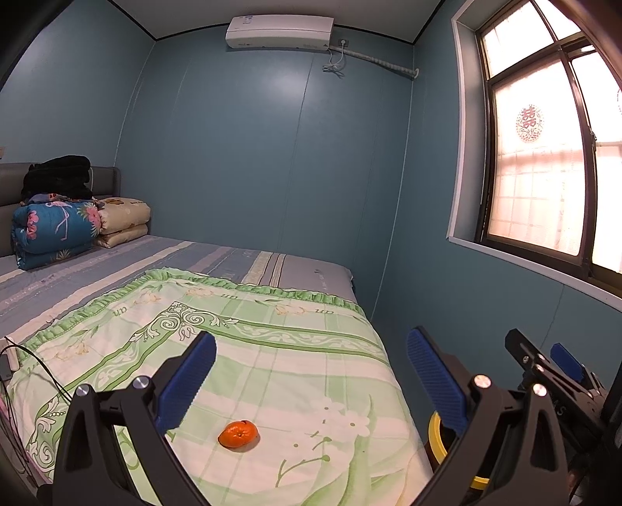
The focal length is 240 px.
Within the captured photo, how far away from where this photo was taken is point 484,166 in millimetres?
883

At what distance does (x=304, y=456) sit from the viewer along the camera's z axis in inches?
11.48

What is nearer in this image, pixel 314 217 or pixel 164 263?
pixel 164 263

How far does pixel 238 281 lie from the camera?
1.133 m

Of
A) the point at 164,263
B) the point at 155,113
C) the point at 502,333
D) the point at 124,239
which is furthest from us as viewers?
the point at 155,113

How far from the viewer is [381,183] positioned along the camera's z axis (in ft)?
5.540

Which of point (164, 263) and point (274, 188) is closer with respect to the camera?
point (164, 263)

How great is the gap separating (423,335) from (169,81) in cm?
266.3

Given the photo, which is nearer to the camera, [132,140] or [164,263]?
[164,263]

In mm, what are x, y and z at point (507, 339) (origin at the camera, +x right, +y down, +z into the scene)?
(163, 62, 140)

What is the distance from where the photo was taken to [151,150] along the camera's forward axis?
1641 millimetres

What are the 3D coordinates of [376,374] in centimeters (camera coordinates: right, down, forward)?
(15.8, 26.5, 51.8)

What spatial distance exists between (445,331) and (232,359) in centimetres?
83.4

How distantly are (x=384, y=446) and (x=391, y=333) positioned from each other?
1.220 m

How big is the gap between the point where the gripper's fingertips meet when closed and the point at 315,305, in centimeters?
74.8

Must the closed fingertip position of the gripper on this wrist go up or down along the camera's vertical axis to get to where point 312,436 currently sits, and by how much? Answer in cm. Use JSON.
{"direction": "down", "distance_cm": 26.4}

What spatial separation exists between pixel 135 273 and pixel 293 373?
97.0 centimetres

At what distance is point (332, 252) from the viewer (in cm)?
182.3

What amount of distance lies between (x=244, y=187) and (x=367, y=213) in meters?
0.963

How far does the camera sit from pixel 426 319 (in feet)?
3.464

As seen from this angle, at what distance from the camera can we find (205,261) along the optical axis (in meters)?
1.345

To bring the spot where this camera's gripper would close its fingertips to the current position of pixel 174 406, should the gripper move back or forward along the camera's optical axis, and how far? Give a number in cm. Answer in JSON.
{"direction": "back", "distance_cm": 6.3}

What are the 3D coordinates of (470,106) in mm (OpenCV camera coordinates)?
(817, -806, 810)

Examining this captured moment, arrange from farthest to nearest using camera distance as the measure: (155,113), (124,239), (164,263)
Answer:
(155,113) → (124,239) → (164,263)

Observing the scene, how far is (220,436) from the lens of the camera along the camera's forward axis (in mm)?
286

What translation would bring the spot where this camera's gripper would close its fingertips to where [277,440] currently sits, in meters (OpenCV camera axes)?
(-0.056, 0.261, 0.188)

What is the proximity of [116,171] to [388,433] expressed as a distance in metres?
2.736
